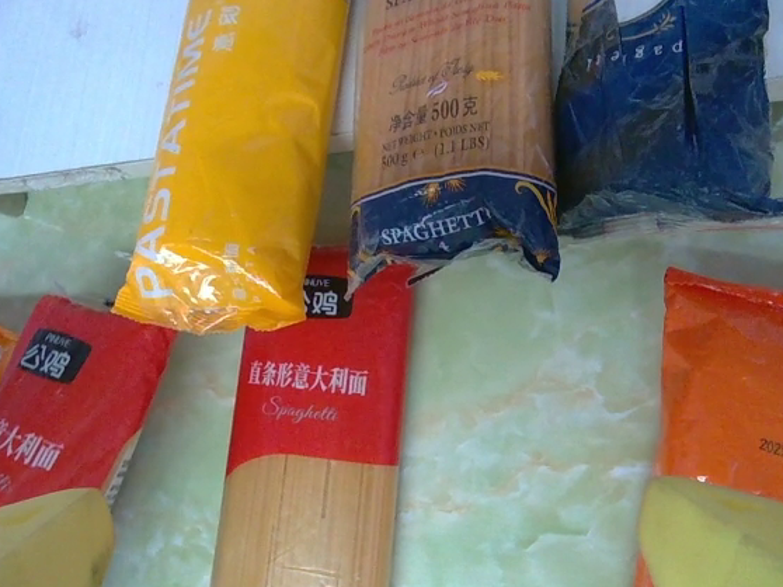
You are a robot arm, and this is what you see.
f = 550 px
**Question:** Scanning this photo from top to bottom, which do you reach first, the long narrow red-labelled spaghetti pack at (x=59, y=429) or the windowed spaghetti pack at (x=302, y=558)?
A. the long narrow red-labelled spaghetti pack
B. the windowed spaghetti pack
**Answer:** A

**Question:** Pushing the orange bag at (x=735, y=340) from its left side in the image, would it travel toward the edge or the middle of the photo?
A. the edge
B. the middle
**Answer:** A

**Question:** Pushing a blind up over this picture from the bottom, which disappears first: the long narrow red-labelled spaghetti pack at (x=59, y=429) or the windowed spaghetti pack at (x=302, y=558)?
A. the windowed spaghetti pack
B. the long narrow red-labelled spaghetti pack
**Answer:** A

**Question:** If the gripper slid straight sideways into the dark blue Moli Pasta pack at (x=664, y=134), which side of the dark blue Moli Pasta pack at (x=664, y=134), as the camera sees it, would not take the hit, right or left?
A. right
B. left
**Answer:** A

**Question:** Would moving the windowed spaghetti pack at (x=302, y=558) a bit to the left, as the camera sees it, bring it sideways closer to the dark blue Moli Pasta pack at (x=664, y=134)?
A. yes
B. no
**Answer:** B

**Question:** If the long narrow red-labelled spaghetti pack at (x=59, y=429) and the dark blue Moli Pasta pack at (x=664, y=134) swapped places, would the long narrow red-labelled spaghetti pack at (x=59, y=429) look smaller to the camera afterward?
A. no
B. yes
**Answer:** A

